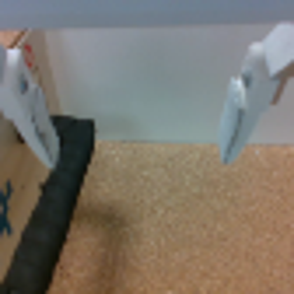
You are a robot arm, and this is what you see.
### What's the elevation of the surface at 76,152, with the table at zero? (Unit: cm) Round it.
16 centimeters

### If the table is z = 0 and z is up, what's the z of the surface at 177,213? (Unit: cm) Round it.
0 centimeters

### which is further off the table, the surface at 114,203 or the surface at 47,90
the surface at 47,90

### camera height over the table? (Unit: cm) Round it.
37 centimeters

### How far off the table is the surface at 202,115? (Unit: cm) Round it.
5 centimeters

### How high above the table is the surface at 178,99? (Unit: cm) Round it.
8 centimeters

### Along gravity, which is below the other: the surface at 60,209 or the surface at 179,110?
the surface at 179,110

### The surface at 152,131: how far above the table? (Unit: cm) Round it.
2 centimeters

